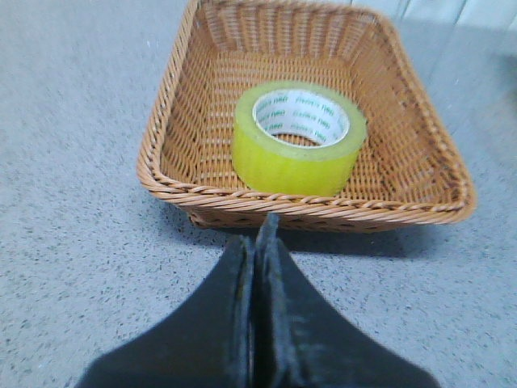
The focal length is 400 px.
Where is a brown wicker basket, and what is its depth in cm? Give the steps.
Location: (409, 179)
Edge pixels: (153, 110), (439, 120)
Size in pixels = √((439 − 153)² + (120 − 110)²) = 286 px
Actual size ≈ 24.3 cm
Depth = focal length × actual size ÷ size in pixels = 400 × 24.3 ÷ 286 = 34.0 cm
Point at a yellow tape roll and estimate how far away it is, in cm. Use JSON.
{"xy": [311, 111], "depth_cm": 36.9}
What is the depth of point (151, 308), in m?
0.268
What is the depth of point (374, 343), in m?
0.068
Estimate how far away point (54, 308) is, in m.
0.261
